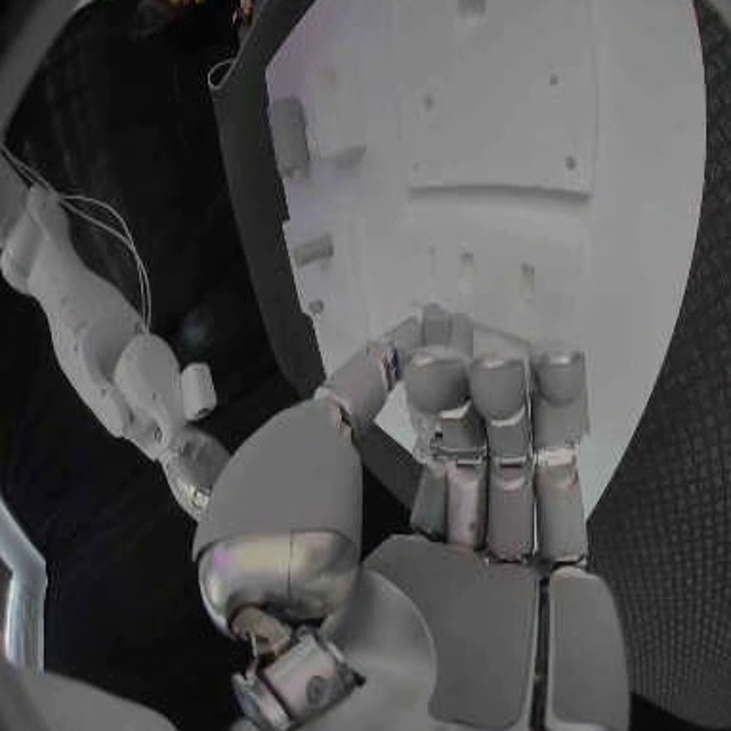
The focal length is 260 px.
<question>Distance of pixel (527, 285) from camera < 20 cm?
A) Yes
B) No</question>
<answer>A</answer>
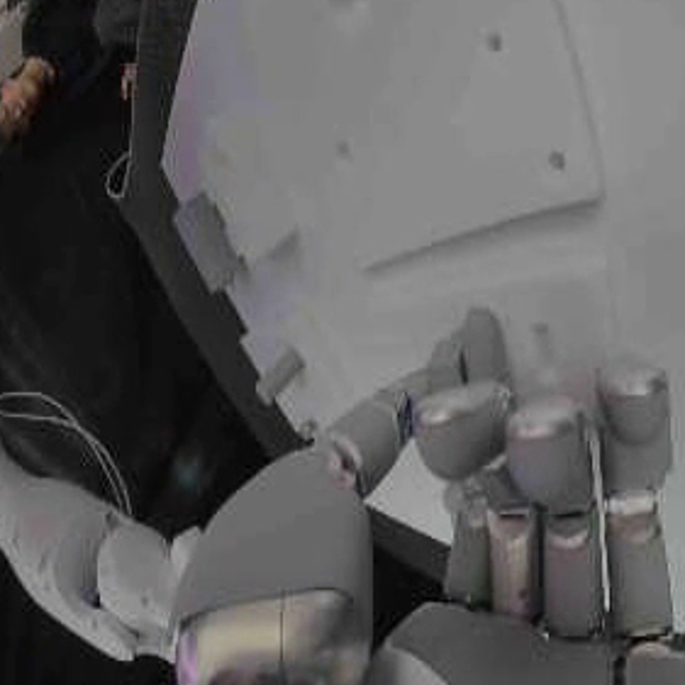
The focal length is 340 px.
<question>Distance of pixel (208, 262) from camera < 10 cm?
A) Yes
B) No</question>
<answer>B</answer>
